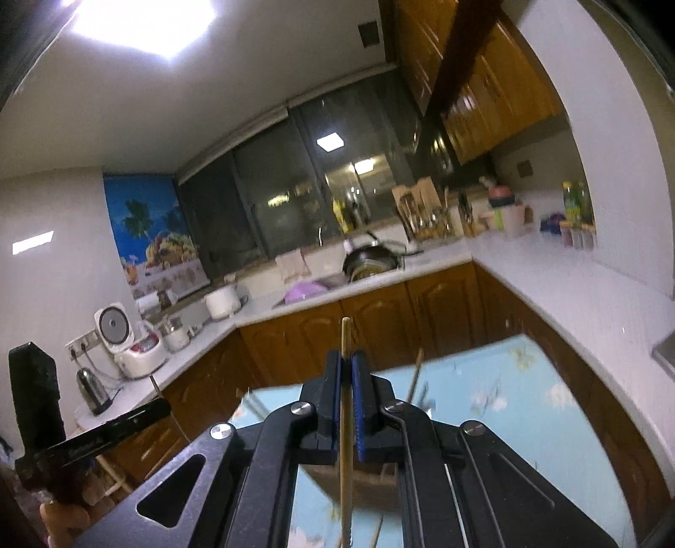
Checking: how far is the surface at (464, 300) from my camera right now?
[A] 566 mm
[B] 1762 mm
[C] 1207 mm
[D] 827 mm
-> C
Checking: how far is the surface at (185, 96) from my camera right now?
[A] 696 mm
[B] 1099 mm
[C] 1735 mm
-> B
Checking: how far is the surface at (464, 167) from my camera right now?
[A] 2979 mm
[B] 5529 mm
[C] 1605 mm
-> C
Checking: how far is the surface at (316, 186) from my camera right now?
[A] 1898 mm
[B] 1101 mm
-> A
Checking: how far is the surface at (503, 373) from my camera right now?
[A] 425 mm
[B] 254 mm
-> A
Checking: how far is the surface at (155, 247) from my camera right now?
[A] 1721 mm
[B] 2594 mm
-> A
